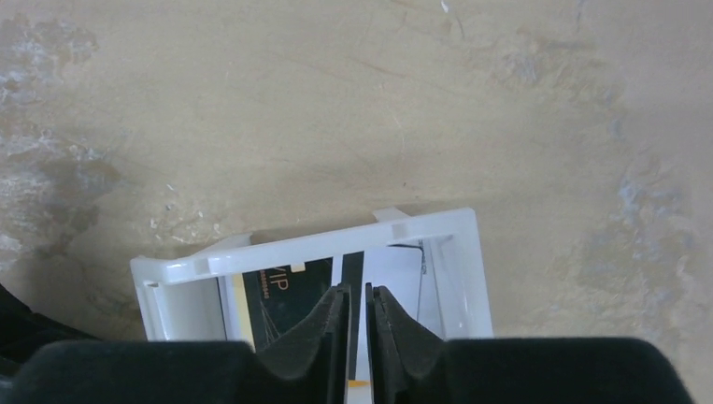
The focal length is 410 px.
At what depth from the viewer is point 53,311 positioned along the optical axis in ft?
0.842

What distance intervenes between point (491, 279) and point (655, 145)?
14.2cm

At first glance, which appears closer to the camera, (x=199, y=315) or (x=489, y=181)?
(x=199, y=315)

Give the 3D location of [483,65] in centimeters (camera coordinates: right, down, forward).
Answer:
(8.2, -8.7, 26.0)

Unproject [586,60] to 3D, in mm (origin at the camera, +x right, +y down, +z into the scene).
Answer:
(151, -93, 262)

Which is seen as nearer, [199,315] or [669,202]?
[199,315]

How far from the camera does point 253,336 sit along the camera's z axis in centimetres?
25.9

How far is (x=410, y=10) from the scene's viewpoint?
10.11 inches

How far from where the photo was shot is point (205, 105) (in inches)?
10.04

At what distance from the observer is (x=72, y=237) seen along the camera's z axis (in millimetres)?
255

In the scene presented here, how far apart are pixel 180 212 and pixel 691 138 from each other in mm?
339

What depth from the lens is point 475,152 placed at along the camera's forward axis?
0.261 m

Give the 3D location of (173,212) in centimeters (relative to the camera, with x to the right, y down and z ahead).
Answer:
(-11.5, 0.7, 25.7)

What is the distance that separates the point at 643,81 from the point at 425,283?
197 millimetres

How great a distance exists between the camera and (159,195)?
0.840 feet

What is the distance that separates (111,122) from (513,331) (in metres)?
0.291

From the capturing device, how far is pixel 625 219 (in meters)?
0.266

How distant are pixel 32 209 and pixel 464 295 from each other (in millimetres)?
264

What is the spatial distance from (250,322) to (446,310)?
0.123 metres

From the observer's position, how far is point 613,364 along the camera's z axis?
3.3 cm
